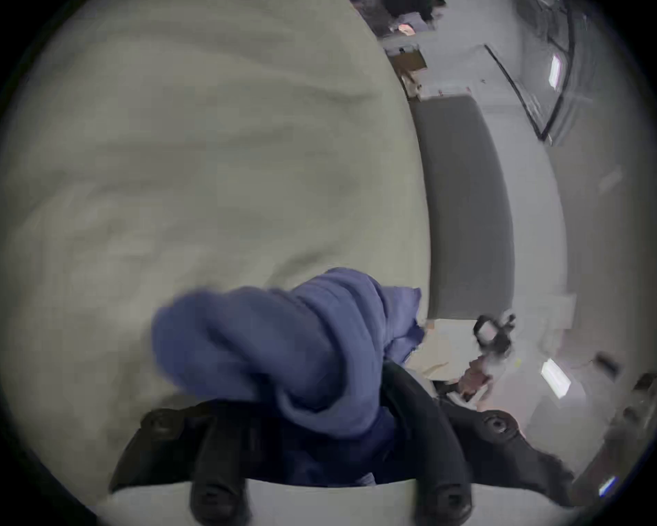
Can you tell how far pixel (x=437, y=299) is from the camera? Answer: Approx. 94.2 cm
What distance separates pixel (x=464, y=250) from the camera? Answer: Approx. 87.8 cm
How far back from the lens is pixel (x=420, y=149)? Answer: Approx. 100.6 cm
